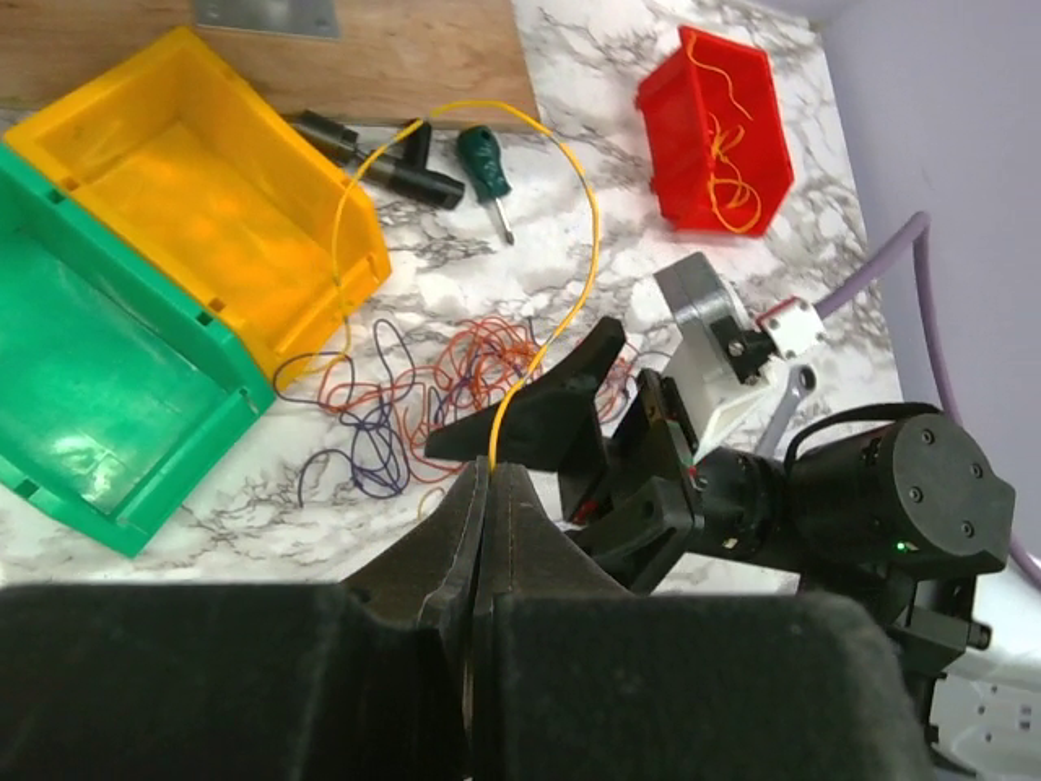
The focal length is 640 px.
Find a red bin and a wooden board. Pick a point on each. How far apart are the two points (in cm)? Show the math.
Red bin: pixel (706, 104), depth ≈ 63.1 cm
Wooden board: pixel (407, 57), depth ≈ 50.6 cm
Offset across the image ≈ 27.6 cm
Depth offset = 63.1 - 50.6 = 12.5 cm
Straight-line distance = √(offset across the image² + depth offset²) = √(27.6² + 12.5²) = 30.3 cm
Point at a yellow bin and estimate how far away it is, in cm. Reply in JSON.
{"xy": [168, 147], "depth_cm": 41.3}
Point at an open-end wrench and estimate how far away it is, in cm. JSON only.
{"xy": [801, 378], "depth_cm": 69.3}
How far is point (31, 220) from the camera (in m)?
0.344
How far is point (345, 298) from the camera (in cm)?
41.9
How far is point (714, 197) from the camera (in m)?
0.652
